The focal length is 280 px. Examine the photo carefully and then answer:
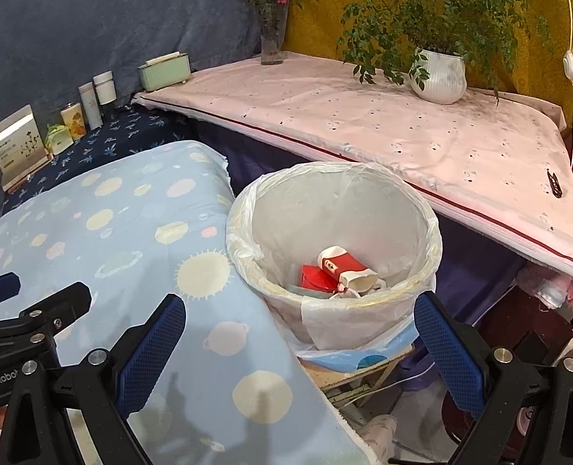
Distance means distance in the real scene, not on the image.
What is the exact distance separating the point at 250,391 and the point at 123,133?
89.7cm

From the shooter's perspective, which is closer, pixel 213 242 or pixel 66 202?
pixel 213 242

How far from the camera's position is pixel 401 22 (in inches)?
20.81

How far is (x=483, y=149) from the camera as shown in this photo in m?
0.41

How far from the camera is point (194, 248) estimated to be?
0.33 meters

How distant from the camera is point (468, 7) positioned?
0.43 metres

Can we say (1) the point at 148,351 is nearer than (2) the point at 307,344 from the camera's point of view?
Yes

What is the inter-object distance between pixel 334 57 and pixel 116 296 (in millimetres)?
1206

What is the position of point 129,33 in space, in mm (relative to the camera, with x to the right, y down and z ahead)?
(-636, -768, 781)

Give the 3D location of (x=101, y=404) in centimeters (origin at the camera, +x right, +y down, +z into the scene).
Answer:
(-4.7, 4.4, 5.0)

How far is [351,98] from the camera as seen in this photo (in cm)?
61.6

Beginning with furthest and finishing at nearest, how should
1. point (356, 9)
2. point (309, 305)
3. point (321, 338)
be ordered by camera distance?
point (356, 9)
point (321, 338)
point (309, 305)

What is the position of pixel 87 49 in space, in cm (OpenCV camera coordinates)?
(-77.3, -67.8, 70.1)

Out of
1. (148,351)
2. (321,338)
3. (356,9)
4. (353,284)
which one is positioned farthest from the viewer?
(356,9)

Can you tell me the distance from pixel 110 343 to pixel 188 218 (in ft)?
0.65

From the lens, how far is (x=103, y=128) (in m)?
0.87

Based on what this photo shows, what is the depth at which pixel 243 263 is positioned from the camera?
28.2cm

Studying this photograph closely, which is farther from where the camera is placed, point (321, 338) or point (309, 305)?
point (321, 338)

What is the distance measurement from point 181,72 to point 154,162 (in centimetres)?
61.1

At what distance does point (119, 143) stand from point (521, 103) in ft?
4.11

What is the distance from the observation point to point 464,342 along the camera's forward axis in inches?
2.76

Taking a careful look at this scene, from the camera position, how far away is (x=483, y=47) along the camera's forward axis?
1.283 ft

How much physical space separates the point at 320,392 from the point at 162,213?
0.31 metres
